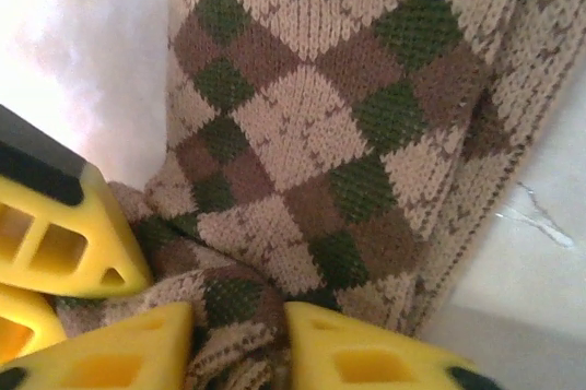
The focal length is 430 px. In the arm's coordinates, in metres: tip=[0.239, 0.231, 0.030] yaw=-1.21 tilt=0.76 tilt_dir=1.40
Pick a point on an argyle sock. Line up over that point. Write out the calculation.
Argyle sock: at (346, 91)
Going straight down, the gripper lands at: (239, 323)
Error right in the picture ≈ 0.019 m
Error up in the picture ≈ 0.050 m
Picture right, in the arm's axes = (cos(yaw), sin(yaw)) = (cos(-1.21), sin(-1.21)) = (0.353, -0.936)
Picture up, in the arm's axes = (-sin(yaw), cos(yaw)) = (0.936, 0.353)
Move = error right · picture right + error up · picture up = 0.019 · (0.353, -0.936) + 0.050 · (0.936, 0.353) = (0.054, 0.000) m
New position = tip + move = (0.239, 0.231) + (0.054, 0.000) = (0.293, 0.231) m
Distance to move = √(0.054² + 0.000²) = 0.054 m
Already lined up (within 0.02 m)? 0.054 ≥ 0.02, so no
